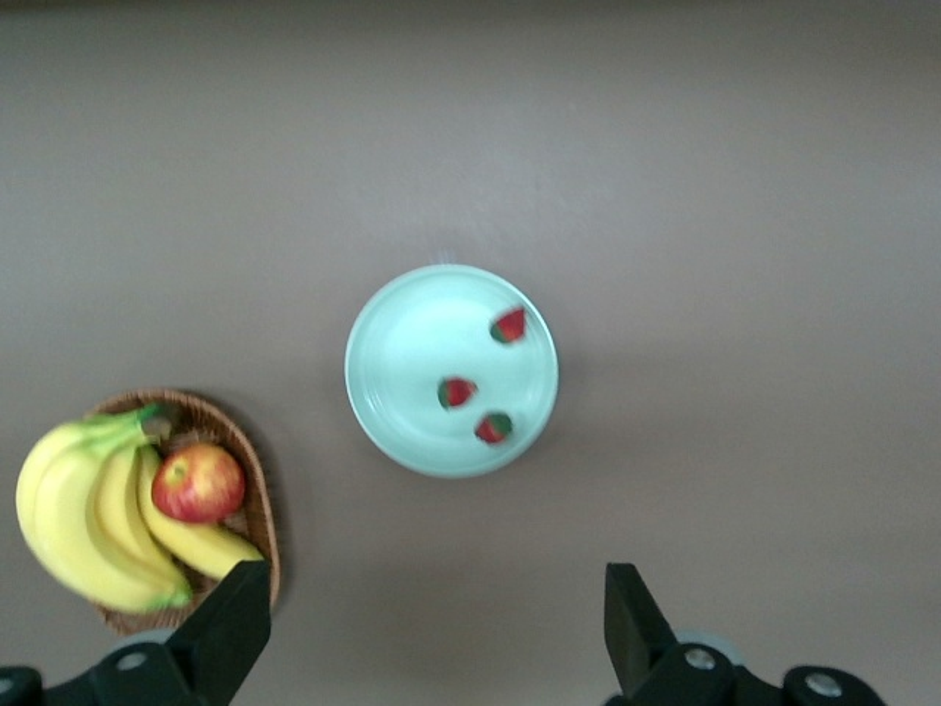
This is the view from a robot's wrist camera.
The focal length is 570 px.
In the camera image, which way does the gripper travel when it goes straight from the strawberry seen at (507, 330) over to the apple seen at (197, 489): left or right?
Left.
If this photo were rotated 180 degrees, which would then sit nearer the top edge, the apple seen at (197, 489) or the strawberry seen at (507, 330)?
The apple.
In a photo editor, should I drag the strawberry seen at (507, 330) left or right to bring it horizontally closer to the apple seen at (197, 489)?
Left.
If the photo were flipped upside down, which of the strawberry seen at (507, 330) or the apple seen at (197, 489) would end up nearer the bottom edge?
The strawberry.
